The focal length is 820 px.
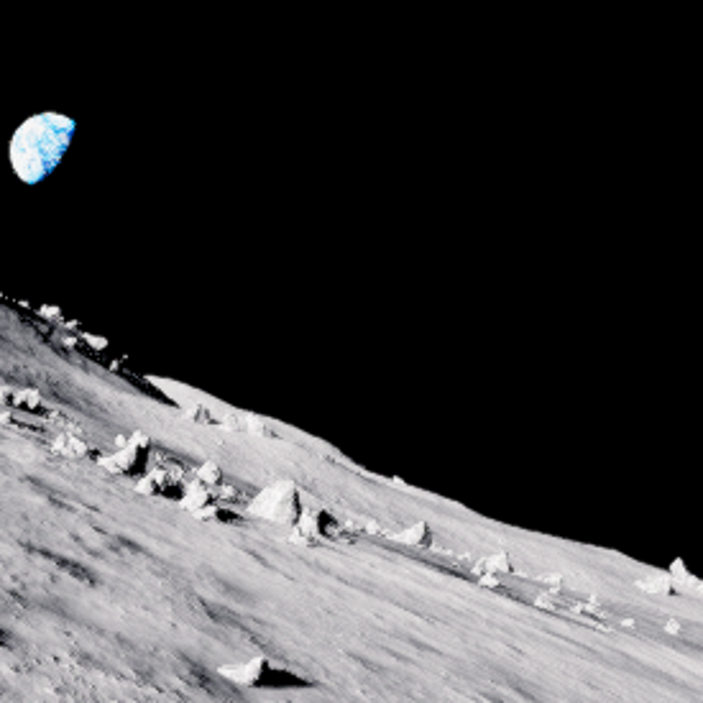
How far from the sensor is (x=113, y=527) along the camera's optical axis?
1218cm

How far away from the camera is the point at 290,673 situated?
301 inches

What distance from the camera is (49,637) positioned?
20.1 feet

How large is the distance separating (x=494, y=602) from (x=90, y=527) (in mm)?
10162

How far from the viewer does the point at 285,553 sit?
50.9 feet

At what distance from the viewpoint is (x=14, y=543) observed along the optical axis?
8.92 meters

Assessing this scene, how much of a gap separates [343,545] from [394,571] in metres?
2.12

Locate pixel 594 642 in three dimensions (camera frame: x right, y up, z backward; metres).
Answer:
(4.96, -6.08, -16.85)

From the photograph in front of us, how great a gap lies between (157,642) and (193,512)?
1040cm

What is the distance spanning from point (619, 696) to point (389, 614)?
3.68 m

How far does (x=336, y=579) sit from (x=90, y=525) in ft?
15.7

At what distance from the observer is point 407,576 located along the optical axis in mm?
17804

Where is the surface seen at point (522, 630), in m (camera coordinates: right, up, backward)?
(3.26, -5.40, -15.52)

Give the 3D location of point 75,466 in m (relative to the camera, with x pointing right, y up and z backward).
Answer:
(-6.71, -2.81, -19.06)

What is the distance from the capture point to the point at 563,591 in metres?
26.2

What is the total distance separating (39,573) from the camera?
7.97 m

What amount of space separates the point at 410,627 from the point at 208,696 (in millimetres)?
6628

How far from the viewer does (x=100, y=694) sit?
5337mm
